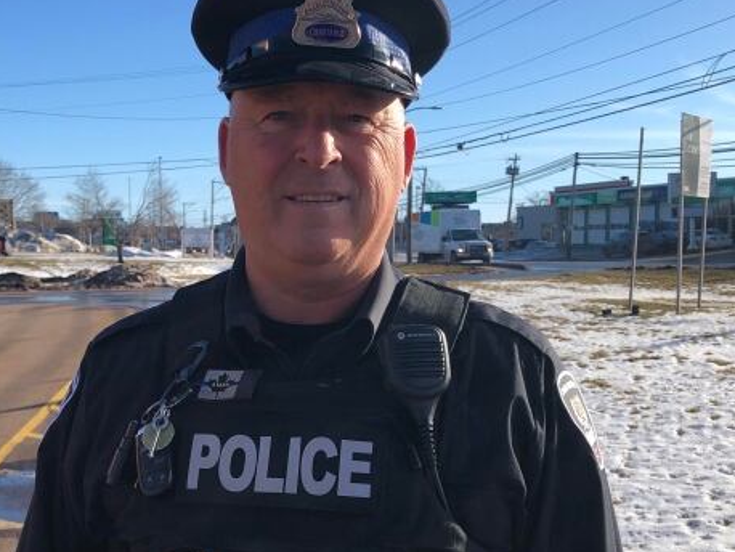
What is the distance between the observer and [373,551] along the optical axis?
130 centimetres

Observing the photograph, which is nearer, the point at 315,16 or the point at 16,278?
the point at 315,16

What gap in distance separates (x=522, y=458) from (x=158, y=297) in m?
27.7

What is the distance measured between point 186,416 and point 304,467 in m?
0.24

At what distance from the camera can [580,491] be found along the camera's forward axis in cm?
146

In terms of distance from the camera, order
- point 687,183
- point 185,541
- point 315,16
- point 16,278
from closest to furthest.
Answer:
point 185,541 → point 315,16 → point 687,183 → point 16,278

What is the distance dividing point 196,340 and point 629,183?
7667 centimetres

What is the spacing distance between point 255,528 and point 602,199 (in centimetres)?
7480

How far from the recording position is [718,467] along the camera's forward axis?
7.05 metres

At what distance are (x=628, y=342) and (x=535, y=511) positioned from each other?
14243 mm

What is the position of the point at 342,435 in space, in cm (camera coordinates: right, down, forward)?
(-4, 27, 138)

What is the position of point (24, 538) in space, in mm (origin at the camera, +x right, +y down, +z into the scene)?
(-662, 506, 1539)

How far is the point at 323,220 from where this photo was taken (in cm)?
151

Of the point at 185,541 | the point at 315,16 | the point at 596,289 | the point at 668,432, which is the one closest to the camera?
the point at 185,541

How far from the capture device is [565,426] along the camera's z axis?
4.98 ft

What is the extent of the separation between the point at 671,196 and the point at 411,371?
39934mm

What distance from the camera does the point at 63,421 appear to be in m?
1.63

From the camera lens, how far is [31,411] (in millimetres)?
9247

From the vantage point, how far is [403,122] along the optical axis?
1691 millimetres

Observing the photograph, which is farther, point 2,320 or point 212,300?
point 2,320

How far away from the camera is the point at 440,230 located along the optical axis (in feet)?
183

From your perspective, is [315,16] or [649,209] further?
[649,209]

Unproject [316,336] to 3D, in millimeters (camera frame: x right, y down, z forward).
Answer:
(-96, 114, 1581)
